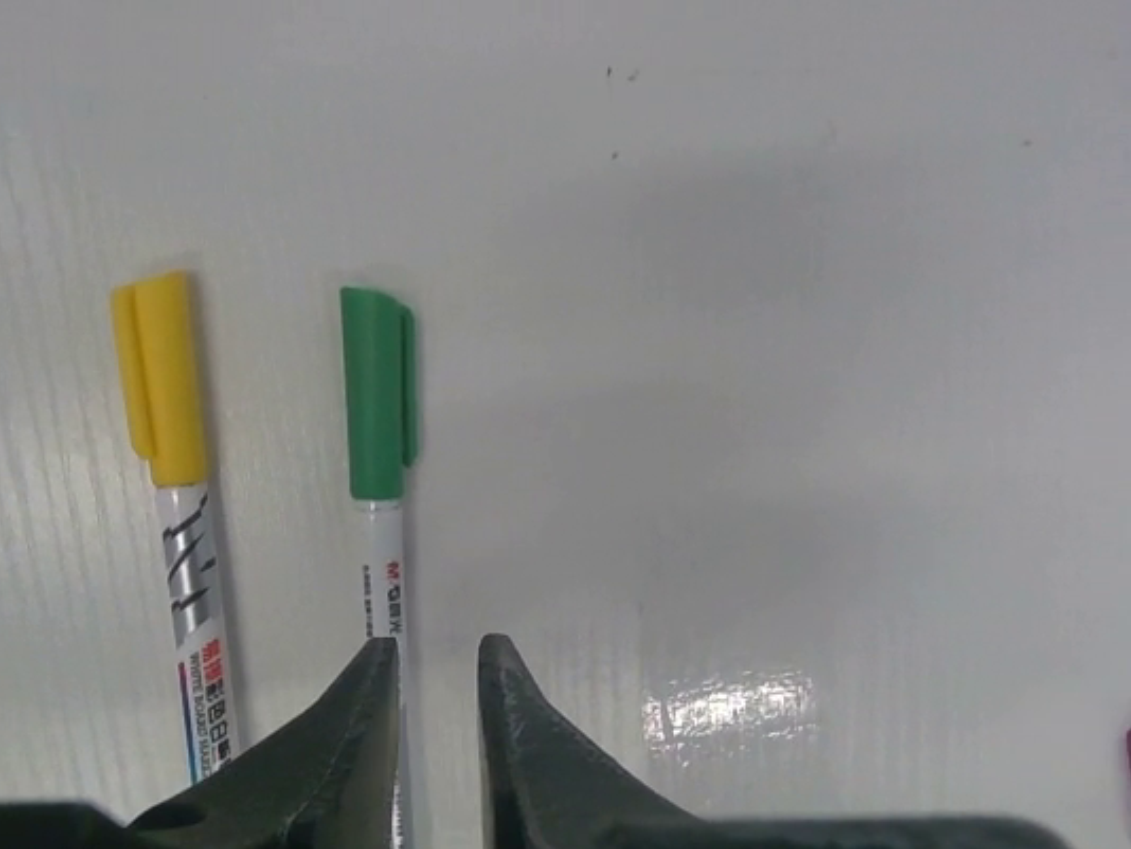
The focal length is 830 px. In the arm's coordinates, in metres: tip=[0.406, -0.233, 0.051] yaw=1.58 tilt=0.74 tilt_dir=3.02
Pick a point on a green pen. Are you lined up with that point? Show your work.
Green pen: at (378, 324)
Where the gripper would land if lowered straight down: (428, 613)
Gap right in the image ≈ -0.011 m
Gap up in the image ≈ 0.059 m
Image right, in the arm's axes = (cos(yaw), sin(yaw)) = (cos(1.58), sin(1.58)) = (-0.009, 1.000)
Image up, in the arm's axes = (-sin(yaw), cos(yaw)) = (-1.000, -0.009)
Move = gap right × image right + gap up × image up = -0.011 × (-0.009, 1.000) + 0.059 × (-1.000, -0.009) = (-0.059, -0.012) m
Target = tip + move = (0.406, -0.233) + (-0.059, -0.012) = (0.347, -0.245) m
Distance to move = √((-0.059)² + (-0.012)²) = 0.060 m
Lined up (within 0.02 m)? 0.060 ≥ 0.02, so no
